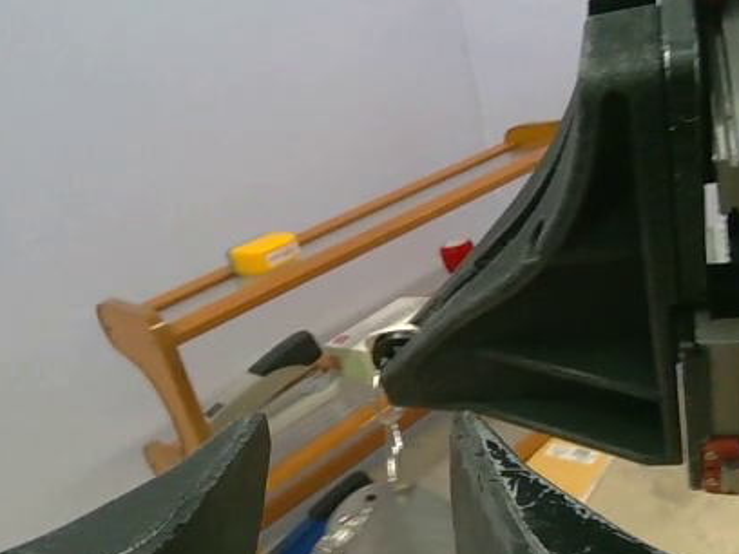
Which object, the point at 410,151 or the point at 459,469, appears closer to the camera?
the point at 459,469

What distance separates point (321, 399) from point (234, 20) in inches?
14.61

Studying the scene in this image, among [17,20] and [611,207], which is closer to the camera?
[611,207]

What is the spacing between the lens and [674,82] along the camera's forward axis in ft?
0.335

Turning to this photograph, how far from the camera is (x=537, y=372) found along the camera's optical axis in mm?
173

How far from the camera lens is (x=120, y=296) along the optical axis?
2.107 feet

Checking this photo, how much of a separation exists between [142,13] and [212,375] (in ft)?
1.104

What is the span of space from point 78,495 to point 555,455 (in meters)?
0.451

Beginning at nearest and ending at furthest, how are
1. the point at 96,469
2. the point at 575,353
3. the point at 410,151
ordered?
the point at 575,353
the point at 96,469
the point at 410,151

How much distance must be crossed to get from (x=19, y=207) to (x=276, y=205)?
0.240 metres

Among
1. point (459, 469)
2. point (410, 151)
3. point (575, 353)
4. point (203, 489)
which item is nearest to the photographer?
point (203, 489)

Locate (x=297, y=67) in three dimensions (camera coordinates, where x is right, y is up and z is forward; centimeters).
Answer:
(-7.3, 21.4, 73.8)

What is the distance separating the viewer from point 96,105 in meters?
0.621

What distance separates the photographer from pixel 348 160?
2.570 ft

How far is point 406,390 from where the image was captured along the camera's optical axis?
195 mm

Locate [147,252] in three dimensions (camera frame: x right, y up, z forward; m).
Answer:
(-0.203, 0.022, 0.655)

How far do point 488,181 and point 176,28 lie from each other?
317 millimetres

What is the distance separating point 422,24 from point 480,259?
2.367 ft

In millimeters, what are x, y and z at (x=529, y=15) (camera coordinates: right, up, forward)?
(178, 289, 786)

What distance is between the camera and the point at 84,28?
0.610 m

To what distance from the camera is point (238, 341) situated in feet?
2.317

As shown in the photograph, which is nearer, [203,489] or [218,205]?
[203,489]

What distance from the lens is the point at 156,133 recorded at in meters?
0.654
